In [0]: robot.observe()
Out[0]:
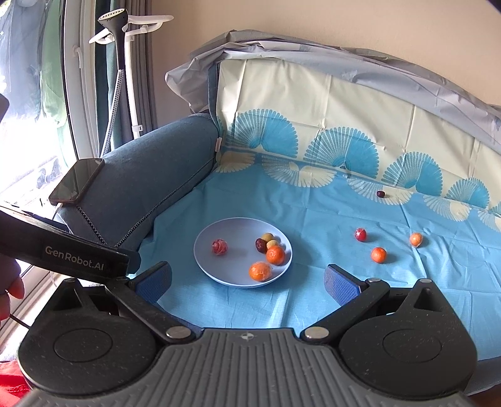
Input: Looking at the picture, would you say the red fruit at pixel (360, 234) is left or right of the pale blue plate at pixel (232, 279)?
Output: right
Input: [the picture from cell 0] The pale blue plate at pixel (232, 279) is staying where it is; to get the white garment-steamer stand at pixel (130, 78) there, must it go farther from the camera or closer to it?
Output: closer
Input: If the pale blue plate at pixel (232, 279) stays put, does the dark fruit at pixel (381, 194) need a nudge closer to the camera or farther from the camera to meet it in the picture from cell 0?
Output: closer
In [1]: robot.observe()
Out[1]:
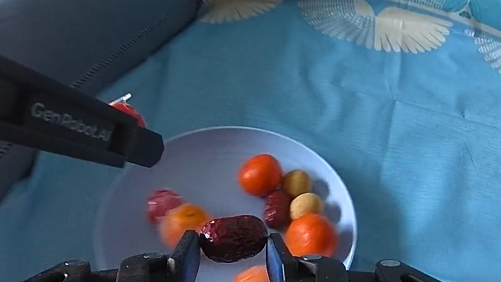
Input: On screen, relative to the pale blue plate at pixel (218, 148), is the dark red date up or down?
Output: down
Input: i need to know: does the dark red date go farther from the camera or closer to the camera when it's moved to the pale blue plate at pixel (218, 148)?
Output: farther
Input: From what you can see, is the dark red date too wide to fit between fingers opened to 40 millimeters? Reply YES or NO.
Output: NO
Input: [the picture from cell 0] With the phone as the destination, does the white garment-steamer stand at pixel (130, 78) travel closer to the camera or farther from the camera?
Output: closer
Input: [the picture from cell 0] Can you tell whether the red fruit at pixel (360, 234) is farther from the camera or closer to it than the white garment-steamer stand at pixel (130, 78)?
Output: closer
